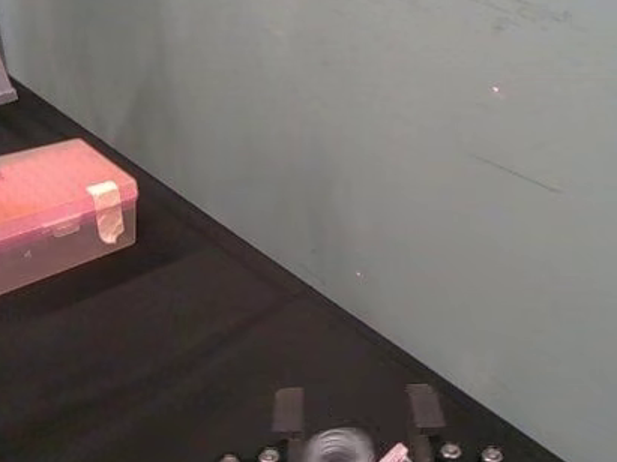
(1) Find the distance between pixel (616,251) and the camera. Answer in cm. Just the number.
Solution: 61.8
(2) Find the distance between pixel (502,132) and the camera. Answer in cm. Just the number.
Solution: 65.6
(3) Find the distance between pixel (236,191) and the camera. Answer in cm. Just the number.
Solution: 103.5
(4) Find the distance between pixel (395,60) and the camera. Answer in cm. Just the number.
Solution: 71.7
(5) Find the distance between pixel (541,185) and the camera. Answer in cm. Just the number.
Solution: 64.8
